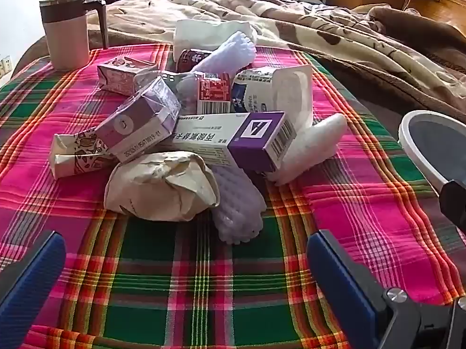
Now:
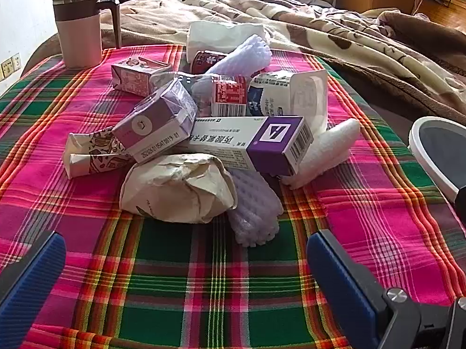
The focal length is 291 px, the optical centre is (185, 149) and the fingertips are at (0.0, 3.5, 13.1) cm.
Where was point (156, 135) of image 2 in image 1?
[138, 134]
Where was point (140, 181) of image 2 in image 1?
[123, 180]
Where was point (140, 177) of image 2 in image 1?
[122, 176]
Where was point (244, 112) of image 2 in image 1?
[228, 109]
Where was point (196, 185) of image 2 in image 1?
[176, 183]
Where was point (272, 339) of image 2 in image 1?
[257, 338]
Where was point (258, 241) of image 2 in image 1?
[242, 239]
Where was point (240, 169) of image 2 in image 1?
[223, 166]
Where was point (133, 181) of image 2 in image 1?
[117, 180]
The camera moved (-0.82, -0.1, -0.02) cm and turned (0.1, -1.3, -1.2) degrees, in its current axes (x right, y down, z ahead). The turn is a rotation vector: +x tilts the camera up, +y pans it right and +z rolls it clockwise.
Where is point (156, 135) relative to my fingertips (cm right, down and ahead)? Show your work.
In image 1: (138, 134)
Lens distortion: small
Without the rotation = (138, 134) rotated by (-0.1, 1.3, 1.2) degrees = (145, 134)
Shift in x = 145 - 156 = -11 px
Pixels from centre = 145 - 185 = -40 px
Depth = (focal length · move right - pixels from centre · move ahead) / shift = (291 · (-0.82) - (-40) · (-0.02)) / (-11) = (-238.62 - 0.8) / (-11) = -239.42 / (-11) = 21.8 cm
Right of the camera = (x - centre x) · depth / focal length = (156 - 185) · 21.8 / 291 = -2.2 cm
Down from the camera = (y - centre y) · depth / focal length = (135 - 149) · 21.8 / 291 = -1.0 cm
Offset = (right, down, depth) - fingertips = (-2.2, -1.0, 21.8) - (0.0, 3.5, 13.1) = (-2.2, -4.5, 8.7) cm
Would the fingertips close on that exact spot? no
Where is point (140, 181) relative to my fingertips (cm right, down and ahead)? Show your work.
In image 1: (123, 180)
Lens distortion: too large to triangulate
Depth by eye ≈ 20.0 cm
Right of the camera = (x - centre x) · depth / focal length = (140 - 185) · 20.0 / 291 = -3.1 cm
Down from the camera = (y - centre y) · depth / focal length = (181 - 149) · 20.0 / 291 = 2.2 cm
Offset = (right, down, depth) - fingertips = (-3.1, 2.2, 20.0) - (0.0, 3.5, 13.1) = (-3.1, -1.3, 6.9) cm
Would the fingertips close on that exact spot? no
